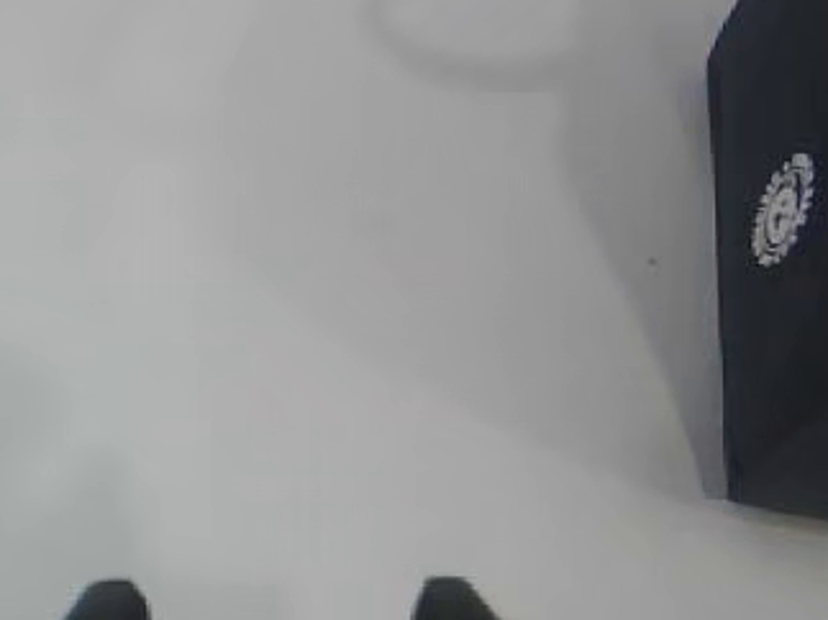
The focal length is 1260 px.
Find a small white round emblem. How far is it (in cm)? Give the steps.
Pixel: (783, 206)
Opposite edges: (759, 264), (807, 157)
Apparent size = sqrt((807 - 759)**2 + (264 - 157)**2) = 117 px
Actual size ~ 3.5 cm
Distance from the camera = focal length * actual size / apparent size = 1260 * 3.5 / 117 = 37.7 cm
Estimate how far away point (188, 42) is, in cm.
54.4
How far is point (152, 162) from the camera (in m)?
0.502
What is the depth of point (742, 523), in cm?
39.1
